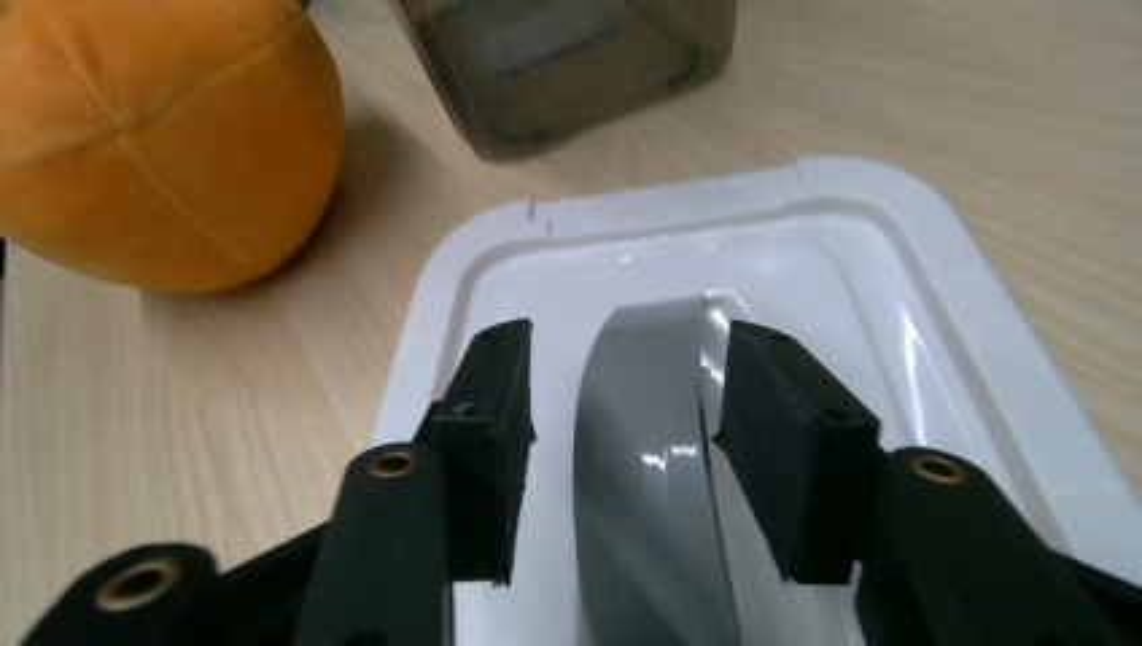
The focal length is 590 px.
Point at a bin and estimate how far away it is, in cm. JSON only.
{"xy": [580, 60], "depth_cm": 22.5}
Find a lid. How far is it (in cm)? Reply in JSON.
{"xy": [863, 257], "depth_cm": 18.0}
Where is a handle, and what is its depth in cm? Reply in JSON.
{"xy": [653, 472], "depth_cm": 8.2}
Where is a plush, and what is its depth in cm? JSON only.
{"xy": [160, 135], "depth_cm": 16.5}
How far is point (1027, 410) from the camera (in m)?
0.141
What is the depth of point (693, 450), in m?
0.082
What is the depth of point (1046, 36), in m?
0.230
